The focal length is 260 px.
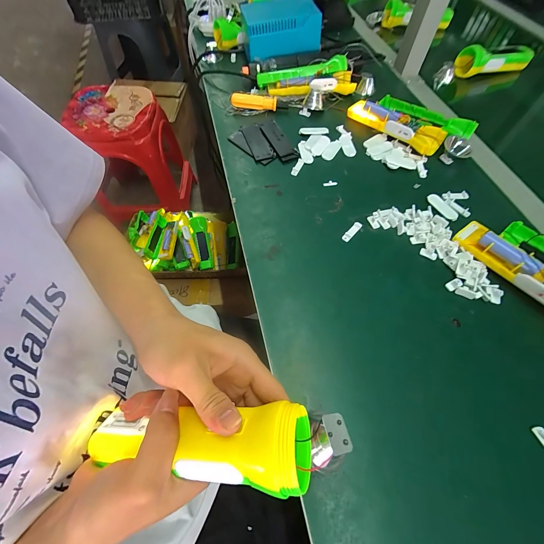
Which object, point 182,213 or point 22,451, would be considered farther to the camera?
point 182,213

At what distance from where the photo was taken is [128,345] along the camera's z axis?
268 millimetres

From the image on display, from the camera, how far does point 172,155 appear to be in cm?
134.0

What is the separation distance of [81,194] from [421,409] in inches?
16.42

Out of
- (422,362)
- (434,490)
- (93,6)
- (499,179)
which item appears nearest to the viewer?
(434,490)

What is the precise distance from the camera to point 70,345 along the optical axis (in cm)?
21.2

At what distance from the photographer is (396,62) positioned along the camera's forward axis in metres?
0.616

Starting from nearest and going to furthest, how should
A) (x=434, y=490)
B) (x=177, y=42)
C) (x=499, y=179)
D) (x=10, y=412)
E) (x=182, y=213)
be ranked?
(x=10, y=412), (x=434, y=490), (x=499, y=179), (x=182, y=213), (x=177, y=42)

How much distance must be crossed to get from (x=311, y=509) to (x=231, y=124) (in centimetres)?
53.6

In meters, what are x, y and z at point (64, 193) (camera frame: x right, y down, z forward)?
(-0.212, -0.080, 0.270)

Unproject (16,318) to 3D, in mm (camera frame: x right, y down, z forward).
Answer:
(-170, 31, 175)

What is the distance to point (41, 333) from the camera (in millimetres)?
190

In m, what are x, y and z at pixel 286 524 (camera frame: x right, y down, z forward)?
(0.016, 0.282, 0.294)

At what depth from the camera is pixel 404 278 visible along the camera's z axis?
0.320m

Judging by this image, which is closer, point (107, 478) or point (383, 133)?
point (107, 478)

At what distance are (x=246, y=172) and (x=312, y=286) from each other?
8.56 inches

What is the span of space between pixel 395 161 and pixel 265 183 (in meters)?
0.209

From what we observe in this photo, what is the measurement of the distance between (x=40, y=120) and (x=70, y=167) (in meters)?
0.044

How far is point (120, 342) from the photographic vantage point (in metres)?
0.262

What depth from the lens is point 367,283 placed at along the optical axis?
315 millimetres

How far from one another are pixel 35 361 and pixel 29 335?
0.75 inches

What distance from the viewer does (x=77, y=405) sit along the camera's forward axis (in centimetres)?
19.3

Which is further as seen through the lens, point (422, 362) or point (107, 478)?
point (422, 362)
